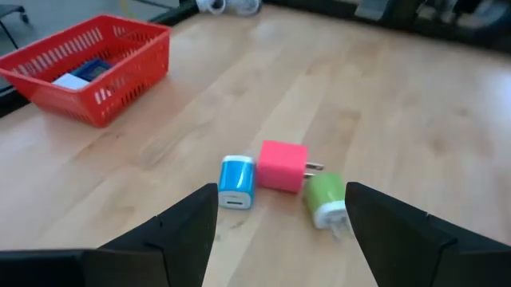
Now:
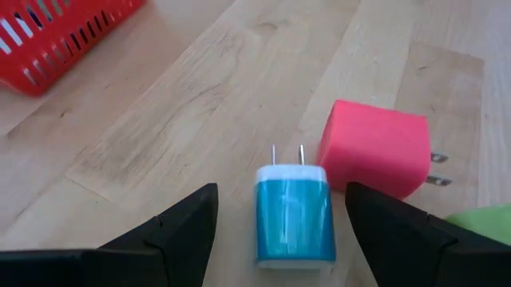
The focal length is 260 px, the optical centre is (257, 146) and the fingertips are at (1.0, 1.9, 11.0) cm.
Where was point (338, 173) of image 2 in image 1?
[261, 176]
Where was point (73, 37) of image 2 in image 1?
[126, 96]
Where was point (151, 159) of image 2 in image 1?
[167, 160]
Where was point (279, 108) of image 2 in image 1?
[239, 136]
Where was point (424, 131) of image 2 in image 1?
[304, 154]
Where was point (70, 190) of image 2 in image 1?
[123, 174]
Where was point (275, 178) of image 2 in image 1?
[231, 160]
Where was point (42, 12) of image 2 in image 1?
[117, 84]
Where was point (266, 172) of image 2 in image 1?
[227, 158]
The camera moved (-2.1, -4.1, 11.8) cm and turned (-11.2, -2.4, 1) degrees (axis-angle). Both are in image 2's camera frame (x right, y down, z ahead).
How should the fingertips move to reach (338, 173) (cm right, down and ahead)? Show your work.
In image 1: (261, 176)
Lens distortion: small
With the camera's turn undone = (261, 176) rotated by (11.2, 2.4, -1) degrees = (272, 125)
Parallax in x = 272 - 338 = -66 px
Pixels from centre = 272 - 257 = 15 px
Depth = (focal length * move right - pixels from centre * move ahead) / parallax = (260 * (-2.1) - 15 * 11.8) / (-66) = (-546 - 177) / (-66) = -723 / (-66) = 11.0 cm
Right of the camera = (x - centre x) * depth / focal length = (338 - 257) * 11.0 / 260 = 3.4 cm
Down from the camera = (y - centre y) * depth / focal length = (173 - 146) * 11.0 / 260 = 1.1 cm
From the fingertips = (right, down, depth) - fingertips = (3.4, 1.1, 11.0) - (1.0, 1.9, 11.0) = (2.4, -0.8, 0.0) cm
If I closed now, would that point be between the fingertips? maybe
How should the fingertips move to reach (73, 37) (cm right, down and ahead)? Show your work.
In image 1: (126, 96)
Lens distortion: small
With the camera's turn undone = (126, 96) rotated by (11.2, 2.4, -1) degrees = (131, 45)
Parallax in x = 131 - 73 = 58 px
Pixels from centre = 131 - 257 = -126 px
Depth = (focal length * move right - pixels from centre * move ahead) / parallax = (260 * (-2.1) - (-126) * 11.8) / 58 = (-546 - (-1486.8)) / 58 = 940.8 / 58 = 16.2 cm
Right of the camera ~ -11.7 cm
Down from the camera ~ -7.0 cm
From the fingertips = (right, down, depth) - fingertips = (-11.7, -7.0, 16.2) - (1.0, 1.9, 11.0) = (-12.7, -8.9, 5.2) cm
If I closed now, would that point be between the fingertips? no
